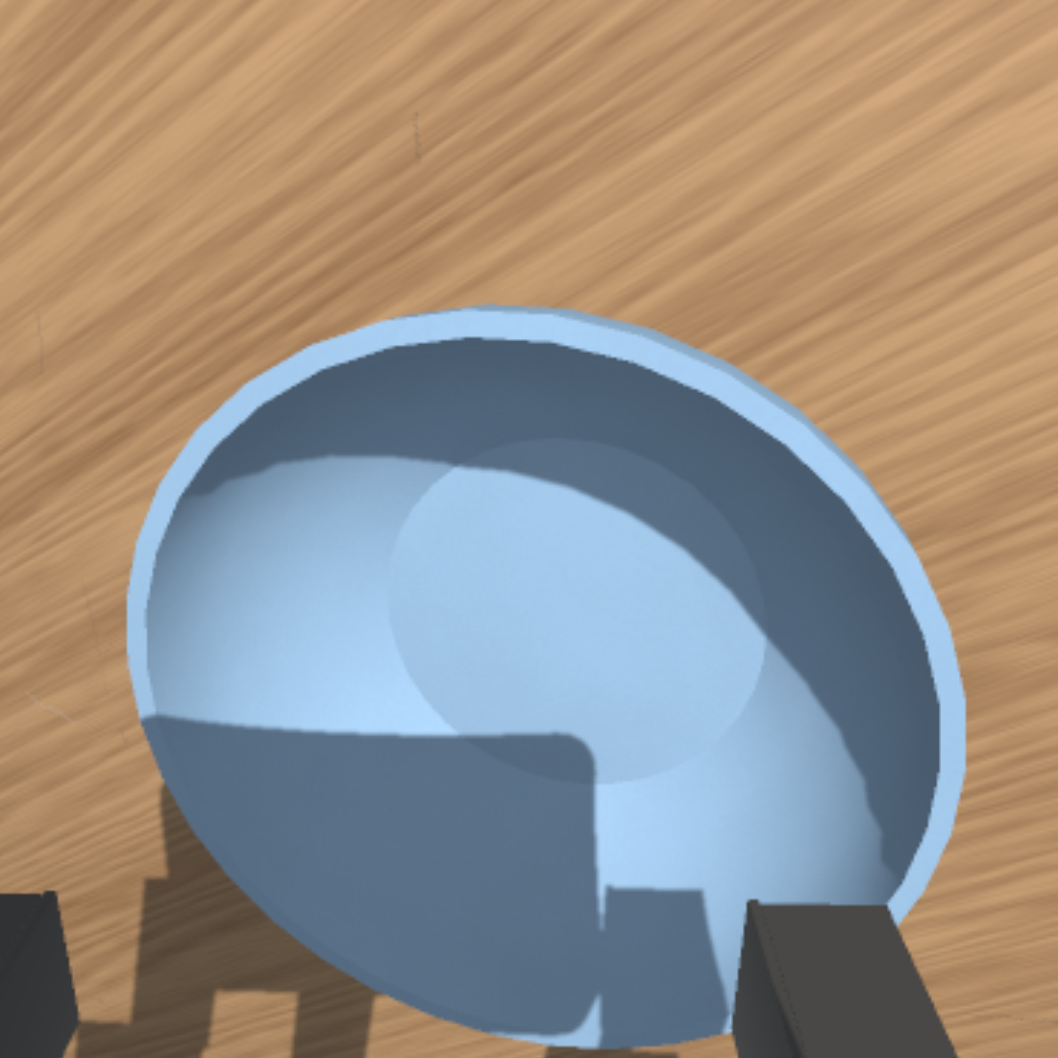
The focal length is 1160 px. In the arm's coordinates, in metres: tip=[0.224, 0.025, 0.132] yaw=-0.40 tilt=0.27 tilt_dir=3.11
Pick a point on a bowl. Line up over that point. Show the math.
Bowl: pixel (540, 670)
Going straight down, the gripper lands at: (569, 613)
Error right in the image ~ -0.004 m
Error up in the image ~ -0.010 m
Image right, in the arm's axes = (cos(yaw), sin(yaw)) = (cos(-0.40), sin(-0.40)) = (0.921, -0.389)
Image up, in the arm's axes = (-sin(yaw), cos(yaw)) = (0.389, 0.921)
Move = error right * image right + error up * image up = -0.004 * (0.921, -0.389) + (-0.010) * (0.389, 0.921) = (-0.008, -0.008) m
Target = tip + move = (0.224, 0.025) + (-0.008, -0.008) = (0.216, 0.017) m
Distance to move = sqrt((-0.008)**2 + (-0.008)**2) = 0.011 m
Lined up to begin with (within 0.02 m)? 0.011 < 0.02, so yes
